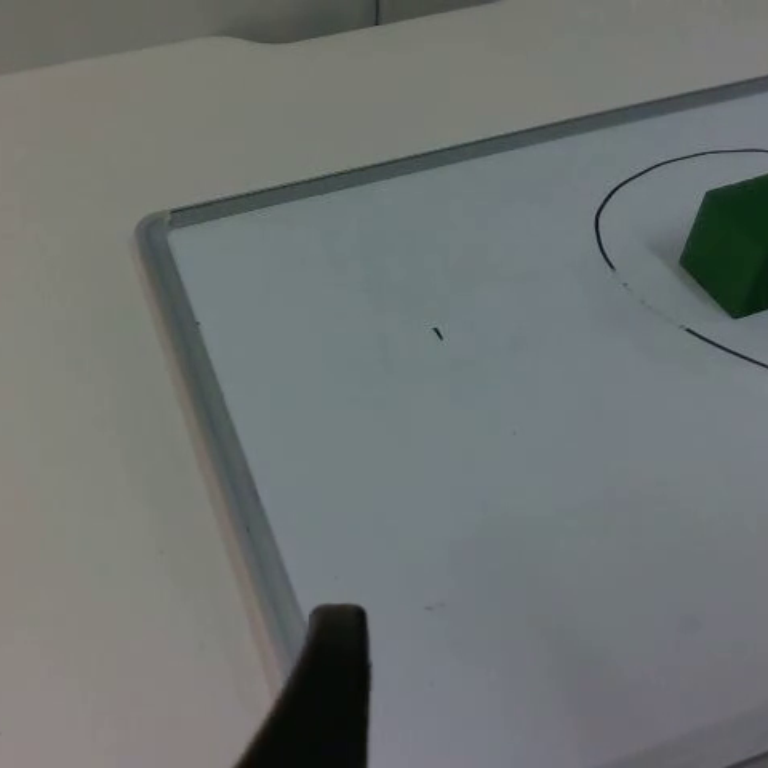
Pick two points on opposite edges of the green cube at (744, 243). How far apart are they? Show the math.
Actual size ≈ 6.9 cm
Edge pixels: (744, 181), (744, 316)
Size in the image = 316 - 181 = 135 px
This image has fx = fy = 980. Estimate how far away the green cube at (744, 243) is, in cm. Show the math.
Depth = focal length × actual size / size in the image = 980 × 6.9 / 135 = 50.1 cm
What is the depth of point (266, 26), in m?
0.749
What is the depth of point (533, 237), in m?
0.569
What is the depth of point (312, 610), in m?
0.410
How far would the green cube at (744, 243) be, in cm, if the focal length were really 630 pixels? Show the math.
Depth = focal length × actual size / size in the image = 630 × 6.9 / 135 = 32.2 cm
